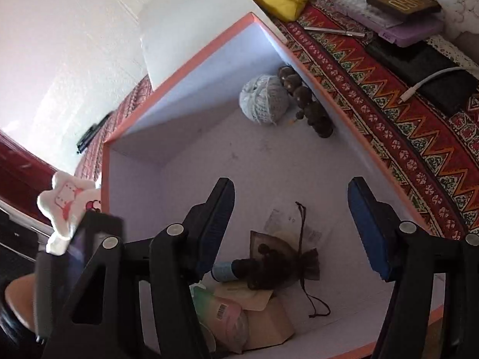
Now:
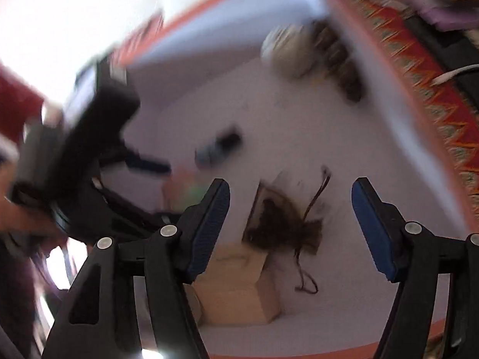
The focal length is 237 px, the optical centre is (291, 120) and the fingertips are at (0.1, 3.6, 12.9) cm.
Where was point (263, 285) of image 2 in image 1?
[274, 310]
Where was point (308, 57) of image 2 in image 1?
[280, 102]
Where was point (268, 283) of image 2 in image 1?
[279, 308]
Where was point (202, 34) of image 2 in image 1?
[185, 96]
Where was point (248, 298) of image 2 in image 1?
[262, 324]
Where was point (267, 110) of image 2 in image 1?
[251, 156]
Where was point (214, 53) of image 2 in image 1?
[199, 111]
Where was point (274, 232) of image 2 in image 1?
[275, 275]
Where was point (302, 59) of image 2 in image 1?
[275, 104]
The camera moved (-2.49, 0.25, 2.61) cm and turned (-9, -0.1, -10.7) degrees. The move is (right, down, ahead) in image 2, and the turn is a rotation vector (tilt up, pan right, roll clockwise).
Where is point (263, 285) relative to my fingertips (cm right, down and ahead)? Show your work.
Match in image 1: (274, 310)
Lens distortion: too large to triangulate
Depth ~ 17.4 cm
Right of the camera ~ -2.5 cm
Down from the camera ~ 14.8 cm
From the fingertips = (right, down, depth) - fingertips = (-2.5, 14.8, 17.4) - (0.1, 3.6, 12.9) = (-2.6, 11.2, 4.5) cm
Is that point where the fingertips would close? no
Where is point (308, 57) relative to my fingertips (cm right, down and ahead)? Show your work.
Match in image 1: (280, 102)
Lens distortion: small
Without the rotation = (280, 102) rotated by (9, 0.1, 10.7) degrees = (287, 62)
Disparity in x = 287 - 308 = -21 px
Pixels from centre = 287 - 291 = -4 px
Depth = (focal length * move right - pixels from centre * move ahead) / disparity = (237 * (-2.49) - (-4) * 2.61) / (-21) = (-590.13 - (-10.44)) / (-21) = -579.69 / (-21) = 27.6 cm
Right of the camera ~ 2.0 cm
Down from the camera ~ -7.5 cm
From the fingertips = (right, down, depth) - fingertips = (2.0, -7.5, 27.6) - (0.1, 3.6, 12.9) = (1.9, -11.1, 14.7) cm
Is that point where the fingertips would close? no
